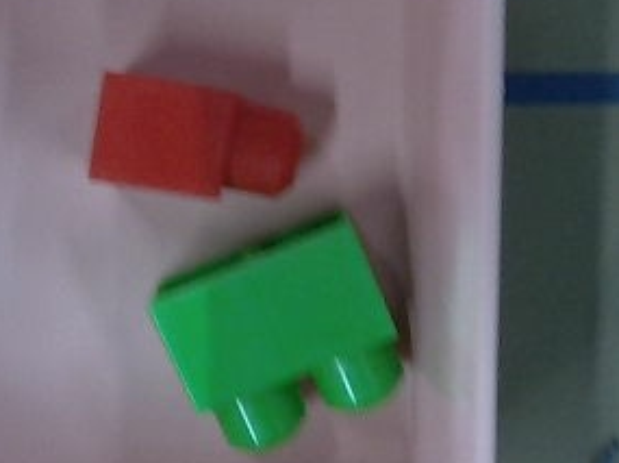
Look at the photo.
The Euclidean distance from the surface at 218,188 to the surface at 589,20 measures 129 mm.
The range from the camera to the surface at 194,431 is 335 mm.
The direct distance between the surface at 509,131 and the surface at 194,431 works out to 142 mm.
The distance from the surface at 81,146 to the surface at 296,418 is 108 mm.
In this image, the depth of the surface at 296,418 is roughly 308 mm.
